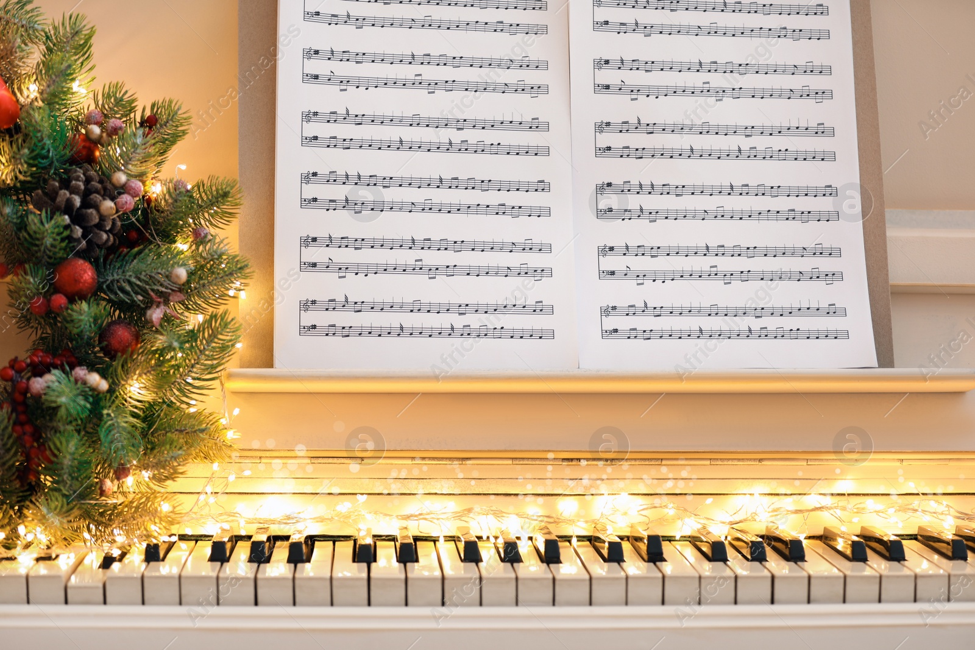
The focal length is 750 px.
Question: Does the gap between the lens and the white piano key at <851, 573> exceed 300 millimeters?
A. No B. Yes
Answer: B

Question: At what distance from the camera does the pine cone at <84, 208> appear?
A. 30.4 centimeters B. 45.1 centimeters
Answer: B

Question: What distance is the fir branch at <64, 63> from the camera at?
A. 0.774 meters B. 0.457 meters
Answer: B

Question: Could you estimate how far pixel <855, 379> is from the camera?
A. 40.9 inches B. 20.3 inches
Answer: B

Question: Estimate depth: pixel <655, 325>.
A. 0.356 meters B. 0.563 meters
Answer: B

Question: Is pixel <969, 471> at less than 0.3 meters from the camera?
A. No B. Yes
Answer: A

